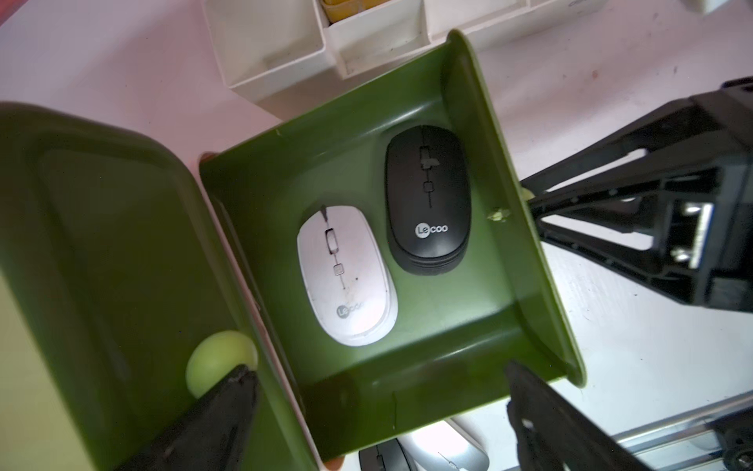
(1) How deep is the black mouse at <427, 188> relative to the fingertips, in the gripper's pointing direction? Answer in a sentence.
Solution: The black mouse at <427, 188> lies ahead of the gripper tips, along the gripper axis, by 0.105 metres.
(2) Which way is the black mouse at <427, 188>, left or right of the gripper jaws? Answer in a sentence.
Solution: To grasp the black mouse at <427, 188>, the jaws have to slide right.
(3) Looking at this frame, how far are the fingertips from the round white logo at <424, 229>? Answer in a sentence.
Solution: From the end effector fingertips to the round white logo at <424, 229> it is 0.099 metres.
(4) on the wrist cam picture how far up or down is the black mouse at <427, 188> from where the fingers aim
Answer in a sentence.
Solution: Viewed through the wrist-mounted camera, the black mouse at <427, 188> is displaced vertically from the gripper's boresight by 0.034 metres up.
